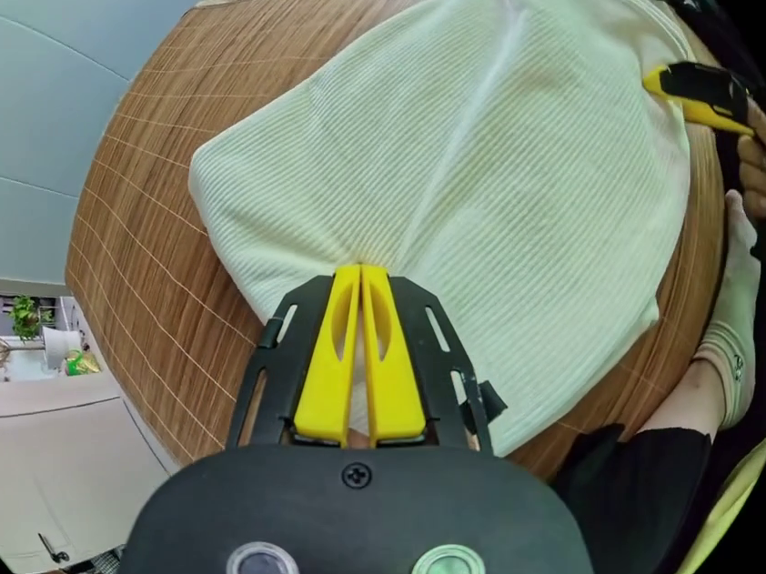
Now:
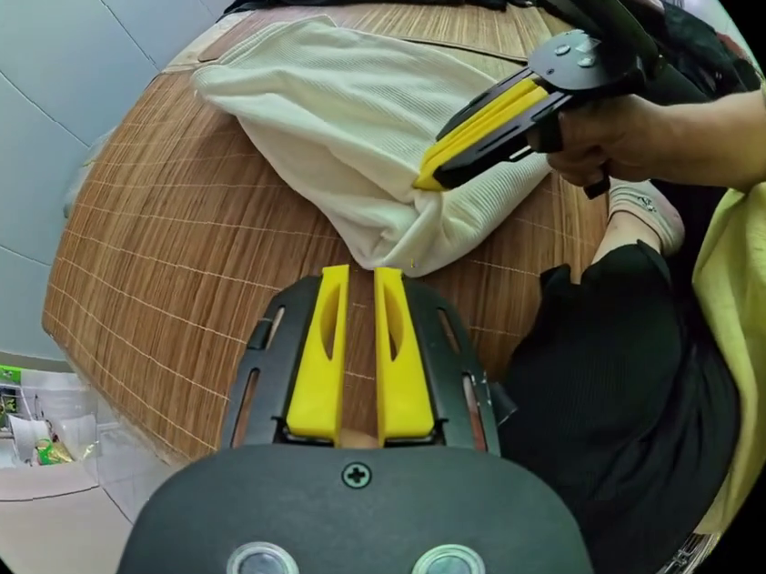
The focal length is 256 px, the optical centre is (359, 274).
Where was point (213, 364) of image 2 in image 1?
[194, 392]
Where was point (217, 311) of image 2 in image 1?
[200, 342]
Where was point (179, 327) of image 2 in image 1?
[167, 341]
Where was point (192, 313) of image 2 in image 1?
[178, 332]
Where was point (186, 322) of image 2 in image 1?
[173, 339]
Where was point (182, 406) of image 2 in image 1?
[169, 412]
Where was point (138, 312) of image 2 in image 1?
[136, 305]
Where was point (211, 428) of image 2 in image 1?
[192, 443]
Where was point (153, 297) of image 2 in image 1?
[147, 295]
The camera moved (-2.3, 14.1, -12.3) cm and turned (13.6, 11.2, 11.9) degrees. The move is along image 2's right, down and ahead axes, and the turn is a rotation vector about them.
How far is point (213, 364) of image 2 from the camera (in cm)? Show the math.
Same point in image 1: (194, 392)
Lens distortion: too large to triangulate
Estimated depth ≈ 31.6 cm
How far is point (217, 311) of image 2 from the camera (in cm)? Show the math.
Same point in image 1: (200, 342)
Lens distortion: too large to triangulate
Estimated depth ≈ 33.7 cm
